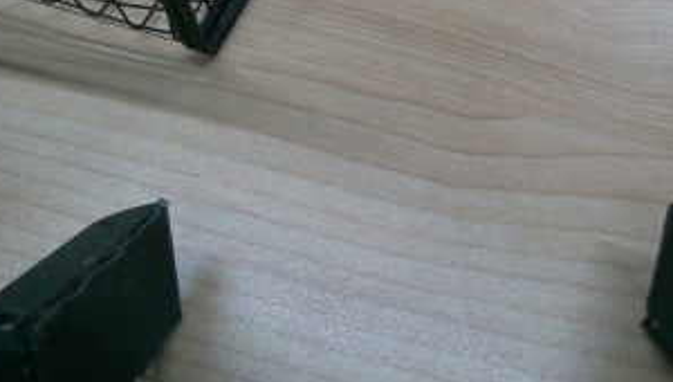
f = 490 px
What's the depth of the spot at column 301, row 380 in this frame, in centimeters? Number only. 9.1
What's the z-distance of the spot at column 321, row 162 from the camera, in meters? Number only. 0.112
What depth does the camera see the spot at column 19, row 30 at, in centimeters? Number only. 13.5
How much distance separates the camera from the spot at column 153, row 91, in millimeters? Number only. 124
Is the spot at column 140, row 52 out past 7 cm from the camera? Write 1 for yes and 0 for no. 1
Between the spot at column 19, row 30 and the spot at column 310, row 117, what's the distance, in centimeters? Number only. 8.5
